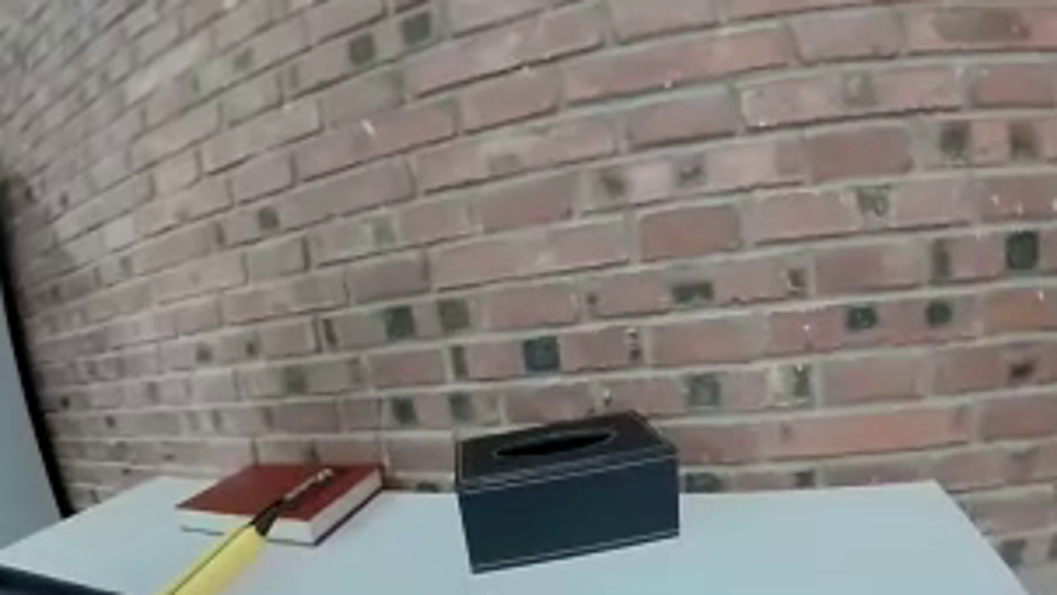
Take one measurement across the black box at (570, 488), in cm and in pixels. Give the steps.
Physical size ≈ 19.6 cm
Endpoints: (459, 508), (677, 470)
Size in the image = √((677 − 459)² + (508 − 470)²) = 221 px
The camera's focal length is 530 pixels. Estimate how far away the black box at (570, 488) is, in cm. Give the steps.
Depth = focal length × physical size / size in the image = 530 × 19.6 / 221 = 47.0 cm
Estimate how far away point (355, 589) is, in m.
0.474
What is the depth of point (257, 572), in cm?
52.3
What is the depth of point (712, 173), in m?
0.493
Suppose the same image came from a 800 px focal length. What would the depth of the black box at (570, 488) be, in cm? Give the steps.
Depth = focal length × physical size / size in the image = 800 × 19.6 / 221 = 71.0 cm
